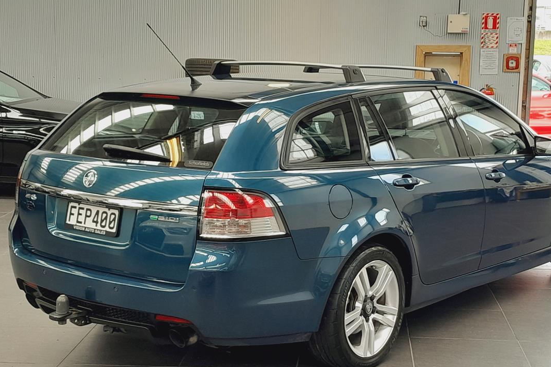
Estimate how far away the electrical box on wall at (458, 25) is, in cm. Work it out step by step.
Edges: (446, 23), (470, 23)
Real size ≈ 29.0 cm
Size in the image = 470 - 446 = 24 px
Focal length ≈ 810 px
Depth = focal length * real size / size in the image = 810 * 29.0 / 24 = 978.8 cm
